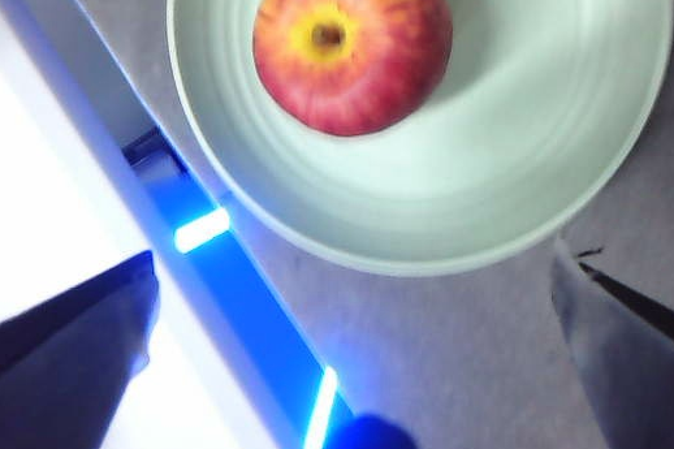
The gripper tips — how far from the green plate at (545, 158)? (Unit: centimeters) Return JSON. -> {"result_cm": 14.2}
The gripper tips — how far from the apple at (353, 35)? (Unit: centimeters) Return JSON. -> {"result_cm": 9.0}
